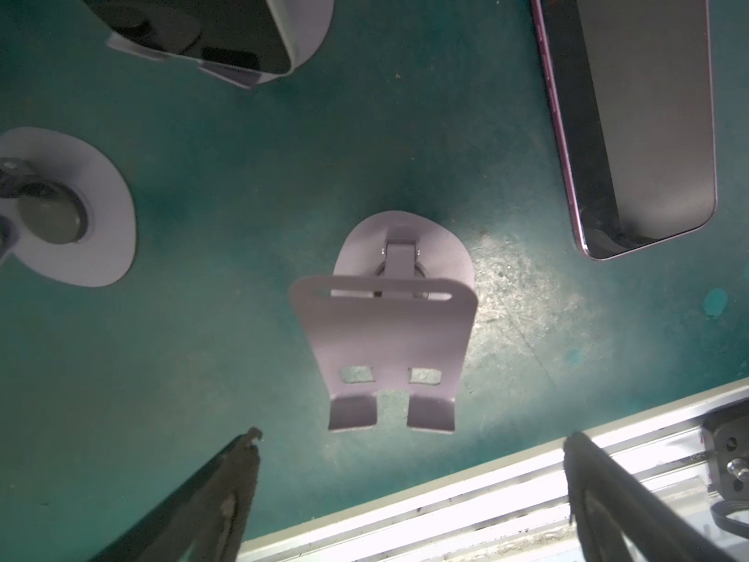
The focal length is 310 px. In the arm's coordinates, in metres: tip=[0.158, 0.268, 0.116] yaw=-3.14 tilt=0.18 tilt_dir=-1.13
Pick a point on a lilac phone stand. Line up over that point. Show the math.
Lilac phone stand: at (385, 341)
Spot straight below the gripper: (415, 373)
Error right in the picture ≈ -0.010 m
Error up in the picture ≈ 0.021 m
Picture right, in the arm's axes = (cos(yaw), sin(yaw)) = (cos(-3.14), sin(-3.14)) = (-1.000, -0.002)
Picture up, in the arm's axes = (-sin(yaw), cos(yaw)) = (0.002, -1.000)
Move = error right × picture right + error up × picture up = -0.010 × (-1.000, -0.002) + 0.021 × (0.002, -1.000) = (0.010, -0.021) m
Goal = tip + move = (0.158, 0.268) + (0.010, -0.021) = (0.168, 0.247) m
Length of the move = √(0.010² + (-0.021)²) = 0.023 m
Lined up before moving (within 0.02 m)? 0.023 ≥ 0.02, so no
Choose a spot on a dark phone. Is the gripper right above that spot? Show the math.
Dark phone: at (637, 122)
Spot straight below the gripper: (415, 373)
Error right in the picture ≈ 0.107 m
Error up in the picture ≈ 0.096 m
Picture right, in the arm's axes = (cos(yaw), sin(yaw)) = (cos(-3.14), sin(-3.14)) = (-1.000, -0.002)
Picture up, in the arm's axes = (-sin(yaw), cos(yaw)) = (0.002, -1.000)
Move = error right × picture right + error up × picture up = 0.107 × (-1.000, -0.002) + 0.096 × (0.002, -1.000) = (-0.107, -0.096) m
Goal = tip + move = (0.158, 0.268) + (-0.107, -0.096) = (0.051, 0.172) m
Length of the move = √((-0.107)² + (-0.096)²) = 0.144 m
Lined up (within 0.02 m)? 0.144 ≥ 0.02, so no
